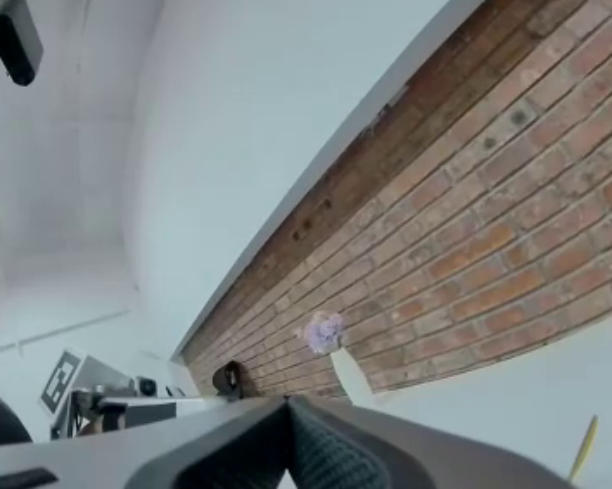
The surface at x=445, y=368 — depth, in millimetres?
644 millimetres, roughly.
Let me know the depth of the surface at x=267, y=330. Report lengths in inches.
It's about 48.6 inches away.
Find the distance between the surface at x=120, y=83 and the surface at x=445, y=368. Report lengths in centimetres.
Close to 258.5 centimetres.
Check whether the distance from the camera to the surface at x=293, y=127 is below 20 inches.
no
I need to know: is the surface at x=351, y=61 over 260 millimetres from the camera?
yes
